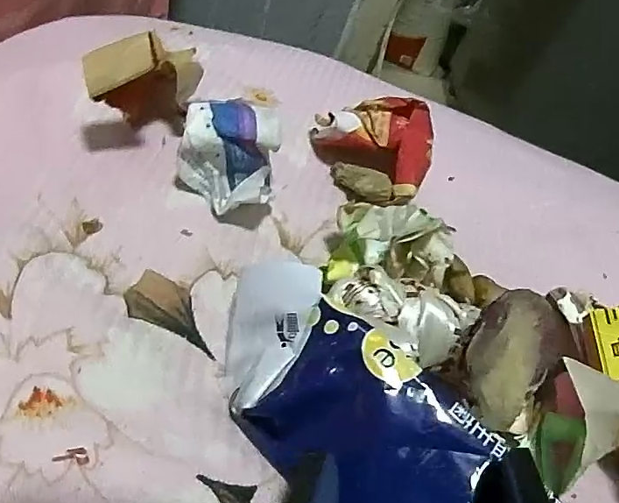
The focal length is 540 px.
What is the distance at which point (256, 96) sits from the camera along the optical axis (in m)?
0.229

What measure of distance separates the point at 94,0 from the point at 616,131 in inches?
41.00

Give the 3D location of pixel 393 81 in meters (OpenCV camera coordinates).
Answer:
(0.213, -0.465, 1.403)

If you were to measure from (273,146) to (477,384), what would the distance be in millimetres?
100

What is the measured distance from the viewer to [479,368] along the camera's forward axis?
0.446 feet

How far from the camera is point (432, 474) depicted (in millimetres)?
105

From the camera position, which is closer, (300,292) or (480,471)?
(480,471)

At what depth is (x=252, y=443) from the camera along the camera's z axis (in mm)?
122

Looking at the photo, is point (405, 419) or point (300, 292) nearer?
point (405, 419)

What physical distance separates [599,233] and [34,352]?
0.247m

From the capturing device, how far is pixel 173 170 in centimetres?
18.4

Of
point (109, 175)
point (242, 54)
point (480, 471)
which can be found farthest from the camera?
point (242, 54)

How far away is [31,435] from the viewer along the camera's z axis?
0.108 m

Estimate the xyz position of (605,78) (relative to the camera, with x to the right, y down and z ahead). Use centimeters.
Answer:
(56.8, -36.8, 91.9)

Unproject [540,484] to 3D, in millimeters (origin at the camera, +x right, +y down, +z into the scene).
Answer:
(45, 46, 91)

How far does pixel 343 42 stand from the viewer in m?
0.620

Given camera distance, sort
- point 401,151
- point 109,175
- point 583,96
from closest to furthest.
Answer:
point 109,175, point 401,151, point 583,96

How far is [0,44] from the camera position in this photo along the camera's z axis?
22.7cm

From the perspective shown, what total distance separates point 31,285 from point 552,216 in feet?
0.730

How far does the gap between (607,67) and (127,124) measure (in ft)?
3.305

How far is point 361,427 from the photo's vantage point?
0.113 meters

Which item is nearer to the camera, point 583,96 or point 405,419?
point 405,419

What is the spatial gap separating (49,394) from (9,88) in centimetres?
14.5
